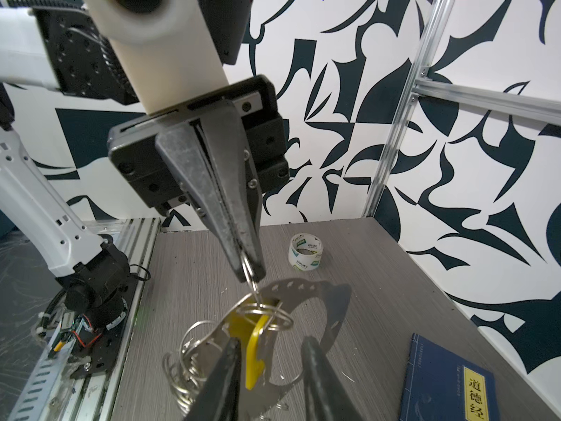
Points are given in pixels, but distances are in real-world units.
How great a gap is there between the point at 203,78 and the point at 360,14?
0.63 metres

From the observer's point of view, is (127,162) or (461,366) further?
(461,366)

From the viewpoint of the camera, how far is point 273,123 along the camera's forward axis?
0.15 meters

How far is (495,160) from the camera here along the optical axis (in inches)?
20.47

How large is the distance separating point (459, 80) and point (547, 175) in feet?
0.92

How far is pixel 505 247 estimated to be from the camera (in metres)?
0.51

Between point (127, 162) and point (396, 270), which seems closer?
point (127, 162)

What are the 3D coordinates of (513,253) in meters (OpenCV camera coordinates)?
(0.475, 0.083, 0.495)

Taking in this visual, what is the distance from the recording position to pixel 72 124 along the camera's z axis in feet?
1.78

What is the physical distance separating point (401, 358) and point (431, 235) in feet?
1.14

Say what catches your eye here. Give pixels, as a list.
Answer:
- keys (254,346)
- small silver ring (252,285)
- keyring (256,309)

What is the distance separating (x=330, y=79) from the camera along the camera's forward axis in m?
0.64

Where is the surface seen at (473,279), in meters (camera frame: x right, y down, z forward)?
(0.454, 0.154, 0.570)

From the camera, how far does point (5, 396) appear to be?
1.077ft

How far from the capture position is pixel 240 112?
0.478ft

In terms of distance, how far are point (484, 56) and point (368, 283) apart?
0.54 meters

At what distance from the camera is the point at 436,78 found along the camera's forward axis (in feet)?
2.11

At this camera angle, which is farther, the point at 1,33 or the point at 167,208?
the point at 1,33
